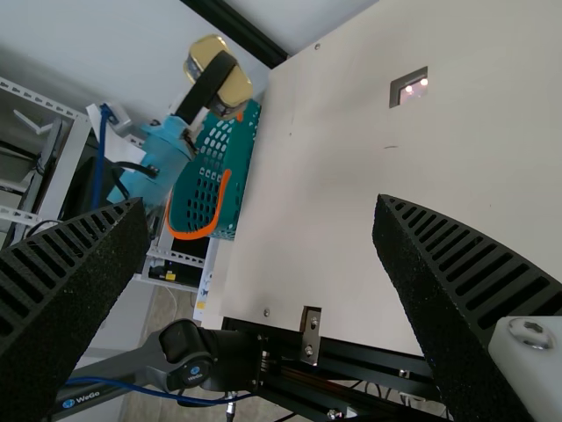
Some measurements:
- Depth to the basket at (237, 189), please. In cm, please.
- 77.7 cm
- In terms of depth, which comes first from the camera: the surface at (427, 109) or the surface at (471, 156)?
- The surface at (471, 156)
- Straight-line distance, the basket at (237, 189) to the surface at (32, 209), in cm?
- 77.9 cm
- Which is more close to camera, the surface at (493, 15) or the surface at (76, 200)?
- The surface at (493, 15)
- the depth at the surface at (32, 73), in cm?
- 115.9 cm
